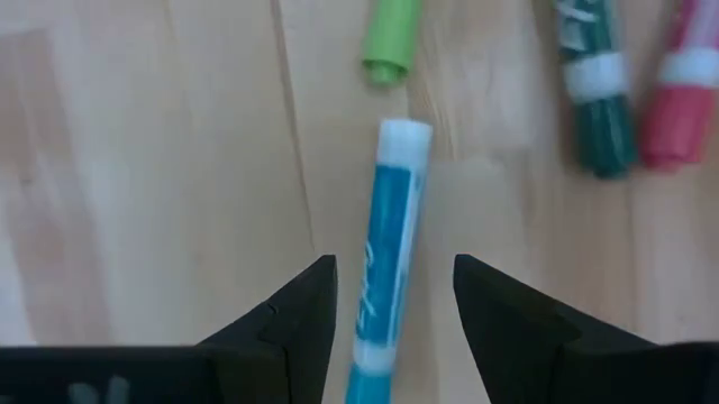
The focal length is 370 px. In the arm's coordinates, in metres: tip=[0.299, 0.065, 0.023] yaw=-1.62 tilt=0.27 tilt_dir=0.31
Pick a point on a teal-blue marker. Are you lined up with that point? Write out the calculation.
Teal-blue marker: pixel (387, 247)
Where the gripper would land: (396, 252)
Offset right in the picture ≈ -0.003 m
Offset up in the picture ≈ 0.002 m
Picture right, in the arm's axes = (cos(yaw), sin(yaw)) = (cos(-1.62), sin(-1.62)) = (-0.049, -0.999)
Picture up, in the arm's axes = (-sin(yaw), cos(yaw)) = (0.999, -0.049)
Move = offset right × picture right + offset up × picture up = -0.003 × (-0.049, -0.999) + 0.002 × (0.999, -0.049) = (0.002, 0.003) m
New position = tip + move = (0.299, 0.065) + (0.002, 0.003) = (0.301, 0.068) m
Distance to move = √(0.002² + 0.003²) = 0.004 m
Lined up (within 0.02 m)? 0.004 < 0.02, so yes
